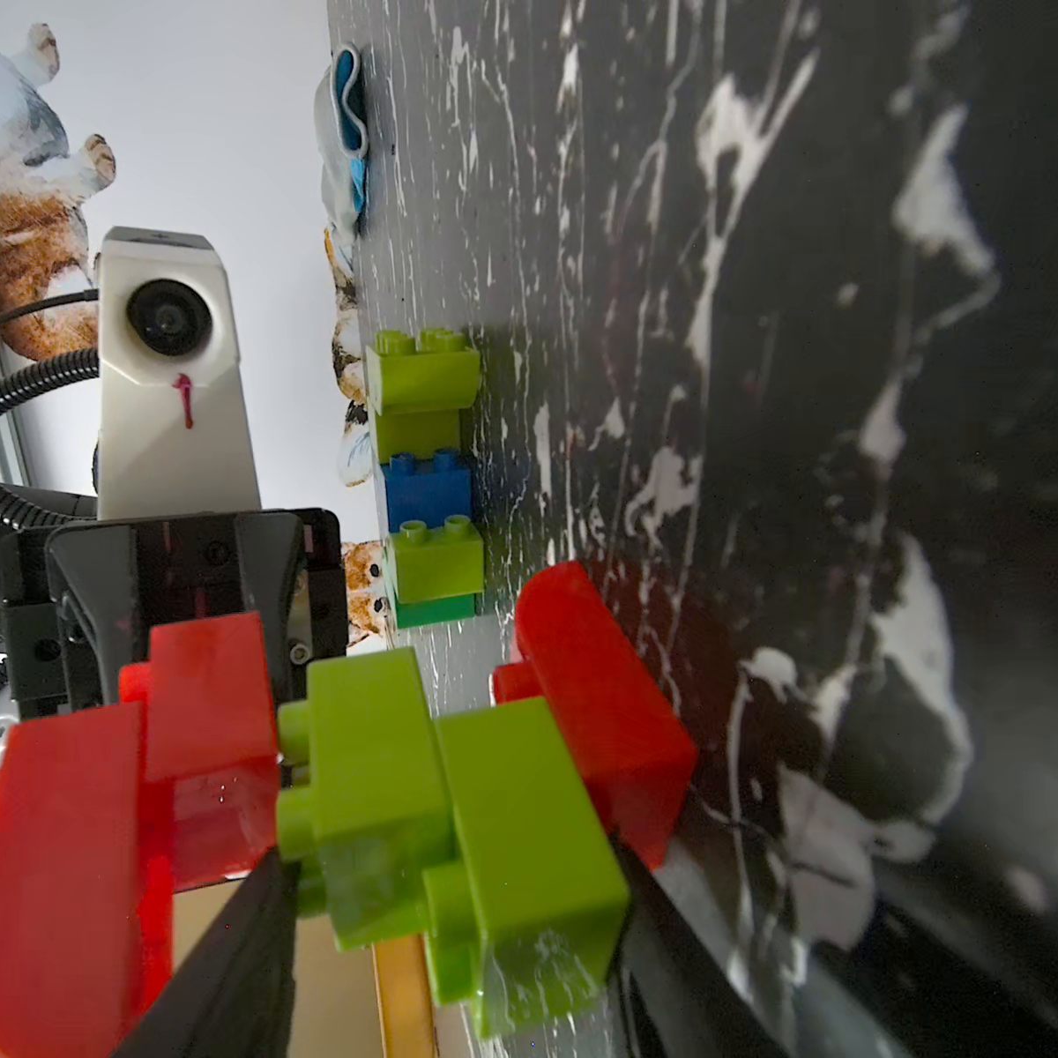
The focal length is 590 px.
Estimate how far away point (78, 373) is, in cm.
21.8
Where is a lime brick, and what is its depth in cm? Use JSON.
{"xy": [528, 901], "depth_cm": 7.2}
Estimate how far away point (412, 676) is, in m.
0.099
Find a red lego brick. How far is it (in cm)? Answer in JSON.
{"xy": [629, 740], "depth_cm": 8.9}
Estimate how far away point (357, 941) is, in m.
0.085
